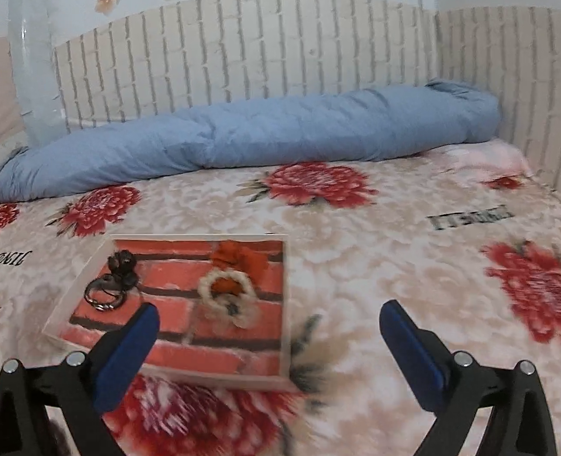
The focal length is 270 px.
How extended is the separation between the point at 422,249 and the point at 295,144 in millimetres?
449

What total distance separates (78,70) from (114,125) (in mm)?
399

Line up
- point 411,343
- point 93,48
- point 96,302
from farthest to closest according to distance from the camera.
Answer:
1. point 93,48
2. point 96,302
3. point 411,343

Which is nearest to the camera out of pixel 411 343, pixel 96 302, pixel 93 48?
pixel 411 343

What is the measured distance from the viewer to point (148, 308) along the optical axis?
0.100 metres

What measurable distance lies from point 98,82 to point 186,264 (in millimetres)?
1059

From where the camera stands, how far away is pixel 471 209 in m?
0.513

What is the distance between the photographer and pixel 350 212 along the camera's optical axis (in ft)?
1.686

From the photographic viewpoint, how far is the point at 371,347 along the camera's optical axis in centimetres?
27.8

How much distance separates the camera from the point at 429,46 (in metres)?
0.932

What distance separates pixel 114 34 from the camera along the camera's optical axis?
29.87 inches

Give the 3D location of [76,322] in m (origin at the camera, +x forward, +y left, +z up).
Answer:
(0.297, 0.300, -0.143)

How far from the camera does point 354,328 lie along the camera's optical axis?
0.996 feet

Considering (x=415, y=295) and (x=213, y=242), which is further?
(x=213, y=242)

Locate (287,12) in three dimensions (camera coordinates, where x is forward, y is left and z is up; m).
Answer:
(0.834, -0.039, 0.877)

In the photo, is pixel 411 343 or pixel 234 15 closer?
pixel 411 343

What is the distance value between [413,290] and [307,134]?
52.1cm

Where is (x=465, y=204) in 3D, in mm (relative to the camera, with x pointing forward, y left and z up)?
(532, -444, 53)

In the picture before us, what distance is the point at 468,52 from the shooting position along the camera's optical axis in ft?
2.460

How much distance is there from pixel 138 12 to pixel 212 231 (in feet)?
3.439

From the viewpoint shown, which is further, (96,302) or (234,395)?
(96,302)

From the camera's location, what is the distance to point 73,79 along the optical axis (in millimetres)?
816

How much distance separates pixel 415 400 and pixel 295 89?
112.4 cm
